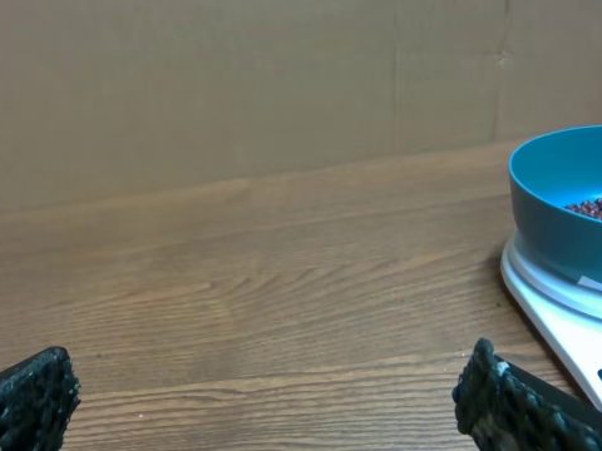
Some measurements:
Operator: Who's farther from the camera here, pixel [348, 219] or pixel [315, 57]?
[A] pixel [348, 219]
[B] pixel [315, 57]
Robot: B
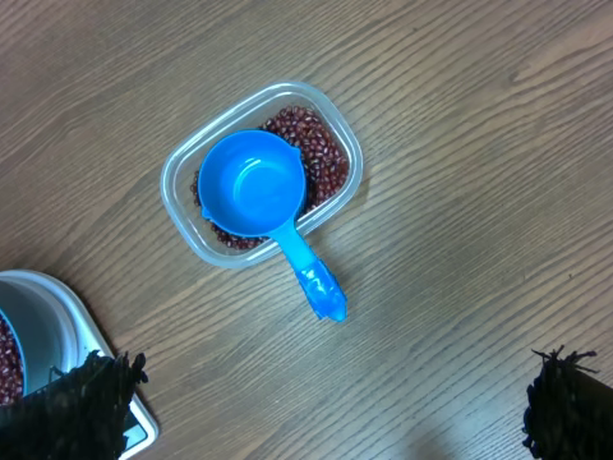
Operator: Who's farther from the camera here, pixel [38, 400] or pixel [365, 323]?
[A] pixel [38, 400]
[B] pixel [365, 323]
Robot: B
